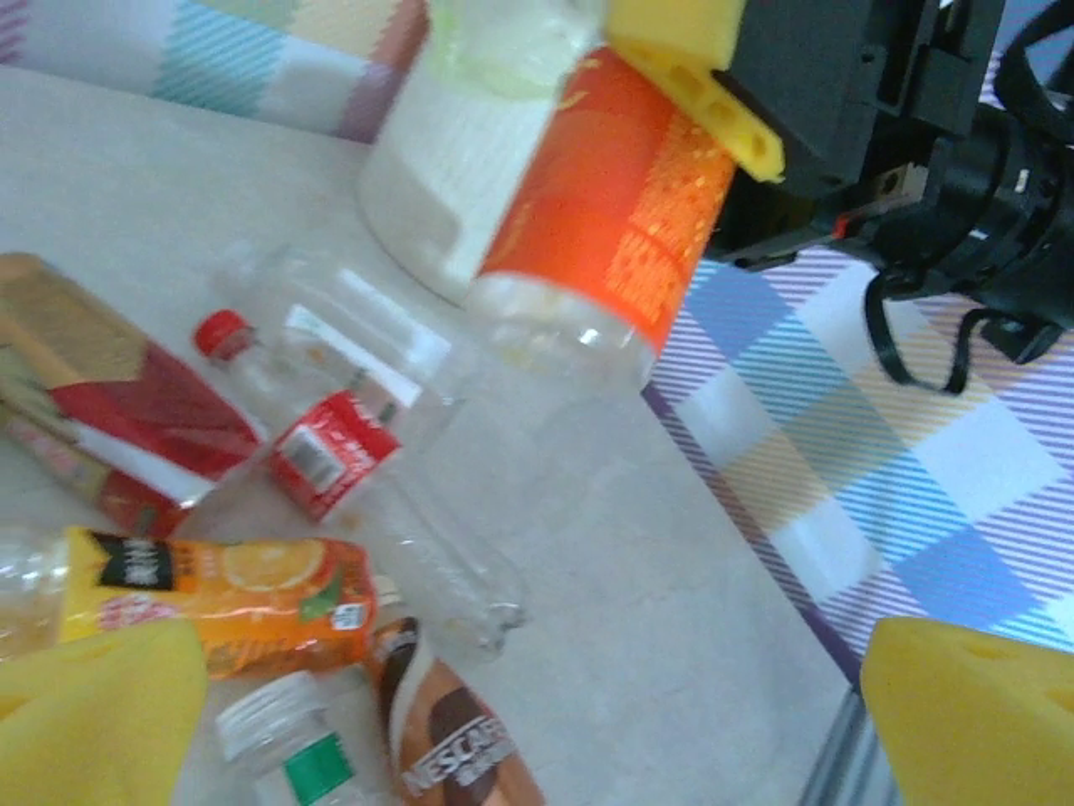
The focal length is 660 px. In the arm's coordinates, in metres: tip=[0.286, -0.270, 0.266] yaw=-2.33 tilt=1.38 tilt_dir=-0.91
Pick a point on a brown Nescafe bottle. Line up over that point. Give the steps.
Brown Nescafe bottle: at (453, 739)
Where the gripper would land: below the picture
Error right in the picture ≈ 0.099 m
Error up in the picture ≈ 0.077 m
Picture right, in the arm's axes = (cos(yaw), sin(yaw)) = (cos(-2.33), sin(-2.33)) = (-0.688, -0.725)
Picture up, in the arm's axes = (-sin(yaw), cos(yaw)) = (0.725, -0.688)
Move = error right · picture right + error up · picture up = 0.099 · (-0.688, -0.725) + 0.077 · (0.725, -0.688) = (-0.012, -0.125) m
New position = tip + move = (0.286, -0.270) + (-0.012, -0.125) = (0.274, -0.395) m
Length of the move = √((-0.012)² + (-0.125)²) = 0.126 m
Lined up to begin with (within 0.02 m)? 0.126 ≥ 0.02, so no
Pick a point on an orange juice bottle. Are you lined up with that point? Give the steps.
Orange juice bottle: at (235, 596)
Where the gripper would land: below the picture
Error right in the picture ≈ -0.010 m
Error up in the picture ≈ 0.104 m
Picture right, in the arm's axes = (cos(yaw), sin(yaw)) = (cos(-2.33), sin(-2.33)) = (-0.688, -0.725)
Picture up, in the arm's axes = (-sin(yaw), cos(yaw)) = (0.725, -0.688)
Move = error right · picture right + error up · picture up = -0.010 · (-0.688, -0.725) + 0.104 · (0.725, -0.688) = (0.082, -0.064) m
New position = tip + move = (0.286, -0.270) + (0.082, -0.064) = (0.368, -0.334) m
Length of the move = √(0.082² + (-0.064)²) = 0.104 m
Lined up (within 0.02 m)? 0.104 ≥ 0.02, so no
